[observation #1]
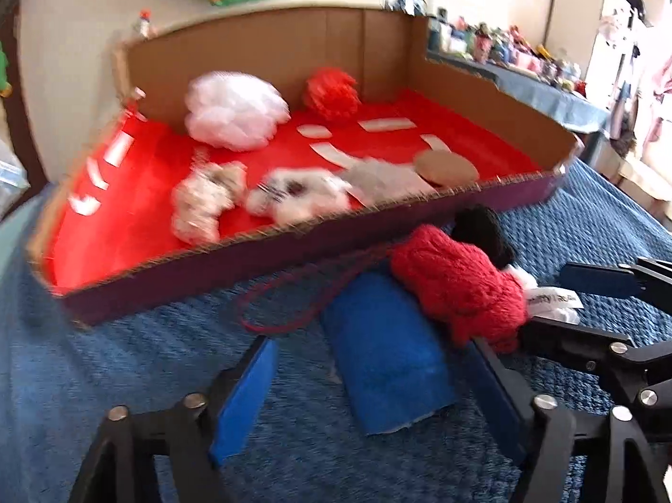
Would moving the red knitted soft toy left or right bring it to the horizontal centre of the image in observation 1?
Left.

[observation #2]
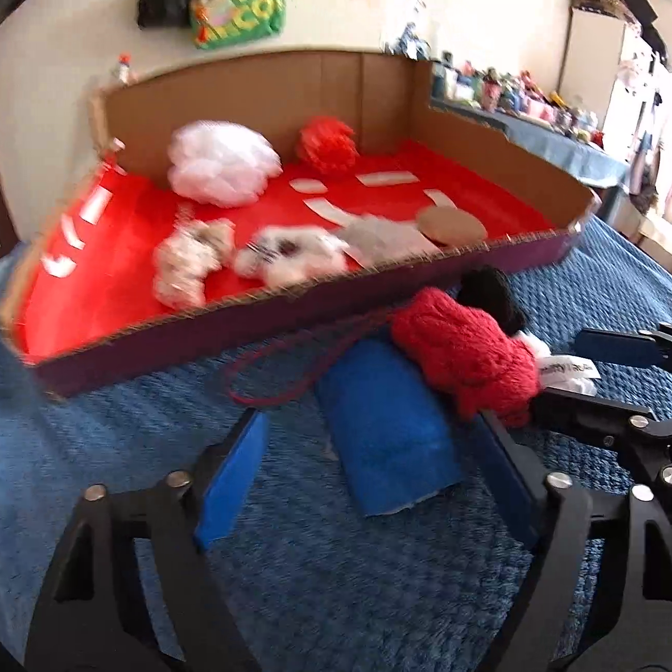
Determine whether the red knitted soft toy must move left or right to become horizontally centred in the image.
Left.

